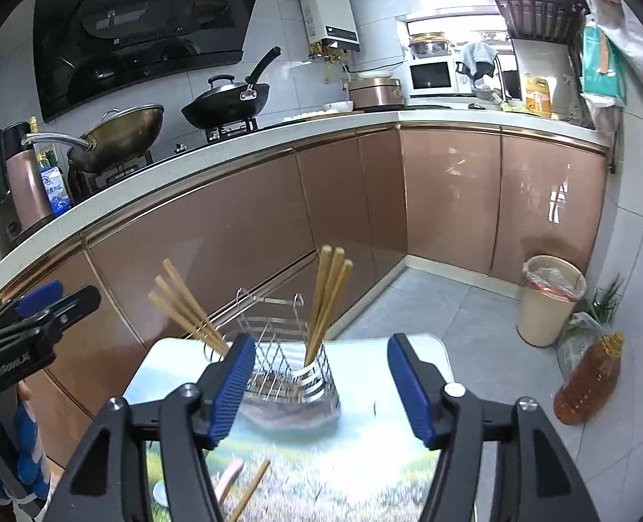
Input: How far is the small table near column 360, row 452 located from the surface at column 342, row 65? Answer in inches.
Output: roughly 74.9 inches
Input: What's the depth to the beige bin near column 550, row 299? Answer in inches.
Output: roughly 25.3 inches
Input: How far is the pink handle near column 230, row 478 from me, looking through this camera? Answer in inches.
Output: roughly 9.6 inches
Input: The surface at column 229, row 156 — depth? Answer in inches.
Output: roughly 21.6 inches
